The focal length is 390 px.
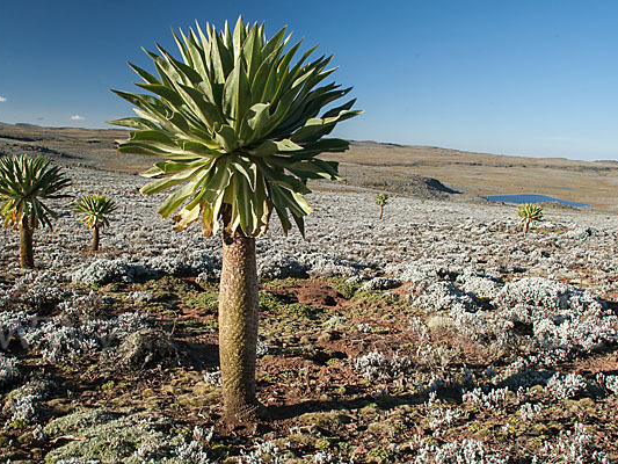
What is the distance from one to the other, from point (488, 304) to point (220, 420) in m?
9.11

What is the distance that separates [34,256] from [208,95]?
13.3m

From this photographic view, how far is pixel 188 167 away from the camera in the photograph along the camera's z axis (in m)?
4.41

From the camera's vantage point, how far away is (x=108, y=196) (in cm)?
3450

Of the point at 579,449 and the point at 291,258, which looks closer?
the point at 579,449

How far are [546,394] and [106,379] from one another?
23.1 ft

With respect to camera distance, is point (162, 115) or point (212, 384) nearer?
point (162, 115)

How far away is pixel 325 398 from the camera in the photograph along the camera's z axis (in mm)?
6082

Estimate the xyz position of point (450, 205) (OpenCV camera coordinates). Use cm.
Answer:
(1846, -343, 5165)

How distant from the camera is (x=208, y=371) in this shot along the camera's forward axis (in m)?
6.81

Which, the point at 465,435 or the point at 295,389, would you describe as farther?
the point at 295,389

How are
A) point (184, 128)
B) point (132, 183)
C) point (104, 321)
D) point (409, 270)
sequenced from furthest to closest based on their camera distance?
point (132, 183) > point (409, 270) > point (104, 321) > point (184, 128)

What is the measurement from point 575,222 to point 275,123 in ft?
132

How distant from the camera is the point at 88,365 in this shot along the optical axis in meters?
6.67

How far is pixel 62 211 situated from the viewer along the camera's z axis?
82.8 ft

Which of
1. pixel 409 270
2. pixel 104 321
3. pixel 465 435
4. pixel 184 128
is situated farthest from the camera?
pixel 409 270

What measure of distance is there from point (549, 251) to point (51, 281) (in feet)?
73.0

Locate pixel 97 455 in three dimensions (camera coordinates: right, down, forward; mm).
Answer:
(-2411, 2545, 4371)

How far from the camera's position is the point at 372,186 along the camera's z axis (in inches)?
3088

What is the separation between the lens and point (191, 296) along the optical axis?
442 inches

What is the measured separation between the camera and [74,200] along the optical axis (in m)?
29.7

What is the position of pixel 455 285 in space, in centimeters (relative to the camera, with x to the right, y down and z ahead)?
(472, 174, 1278)

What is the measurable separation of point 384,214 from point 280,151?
3399 centimetres
